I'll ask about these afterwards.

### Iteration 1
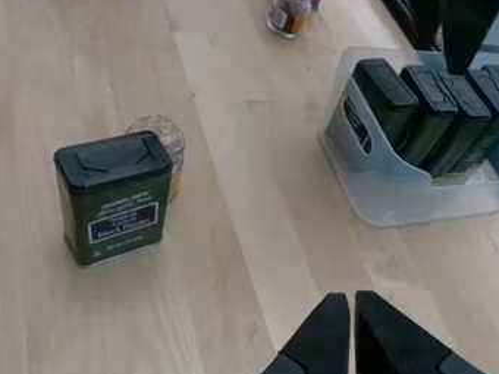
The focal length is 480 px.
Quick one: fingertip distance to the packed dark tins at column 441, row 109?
Close to 31.0 cm.

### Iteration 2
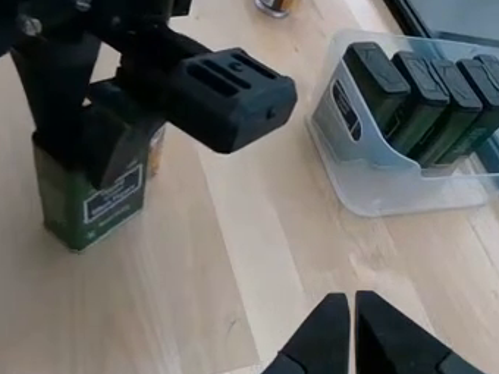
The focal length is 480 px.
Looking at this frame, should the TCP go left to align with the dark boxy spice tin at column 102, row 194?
yes
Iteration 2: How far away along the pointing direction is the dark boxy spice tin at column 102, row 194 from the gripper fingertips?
The dark boxy spice tin at column 102, row 194: 15.8 cm.
